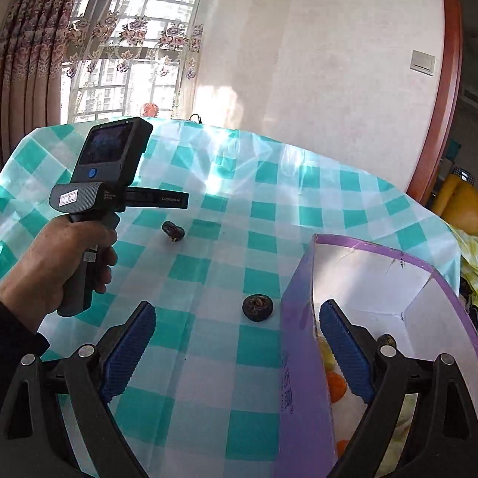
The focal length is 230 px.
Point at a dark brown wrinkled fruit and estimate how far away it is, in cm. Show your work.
Location: (258, 306)
Edge pixels: (242, 308), (273, 308)
Span in the image = 273 - 242 = 31 px
Physical span: about 4.0 cm
Distance = focal length * physical span / span in the image = 230 * 4.0 / 31 = 29.7 cm
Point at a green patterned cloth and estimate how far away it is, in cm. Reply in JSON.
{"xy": [198, 409], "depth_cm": 18.3}
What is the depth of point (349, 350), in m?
0.078
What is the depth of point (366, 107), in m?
0.647
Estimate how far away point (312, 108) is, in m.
0.832
